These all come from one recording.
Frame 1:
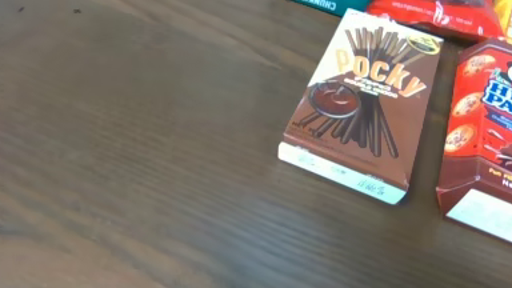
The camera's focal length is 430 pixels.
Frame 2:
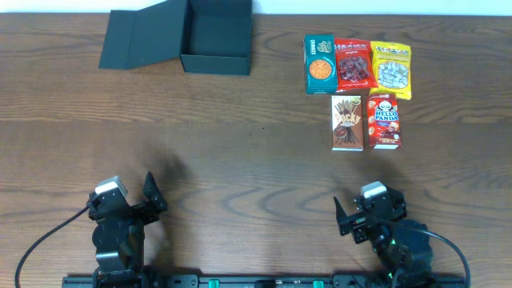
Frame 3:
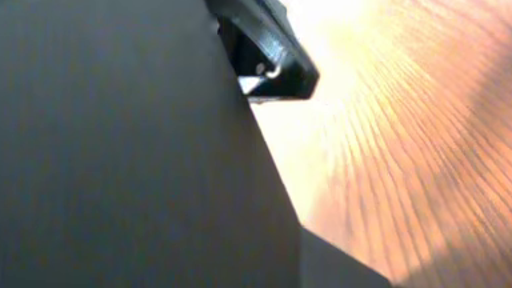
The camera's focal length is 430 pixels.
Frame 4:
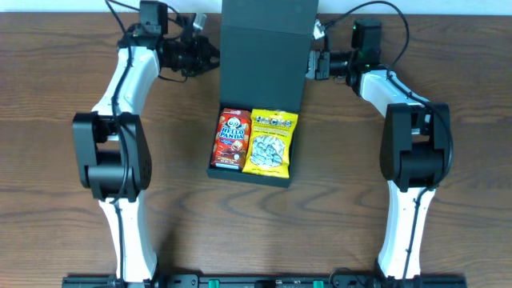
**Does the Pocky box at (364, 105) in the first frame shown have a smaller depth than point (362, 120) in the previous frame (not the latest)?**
Yes

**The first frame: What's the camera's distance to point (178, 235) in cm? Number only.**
22.1

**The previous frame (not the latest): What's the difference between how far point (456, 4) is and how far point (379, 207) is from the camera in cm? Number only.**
7.6

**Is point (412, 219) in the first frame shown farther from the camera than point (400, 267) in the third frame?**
No

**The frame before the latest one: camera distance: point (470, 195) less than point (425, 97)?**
Yes

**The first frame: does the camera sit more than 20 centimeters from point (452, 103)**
Yes

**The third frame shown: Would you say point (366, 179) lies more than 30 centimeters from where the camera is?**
Yes

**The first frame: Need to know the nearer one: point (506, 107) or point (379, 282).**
point (379, 282)

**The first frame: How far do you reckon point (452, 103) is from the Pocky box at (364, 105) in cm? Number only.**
7.0

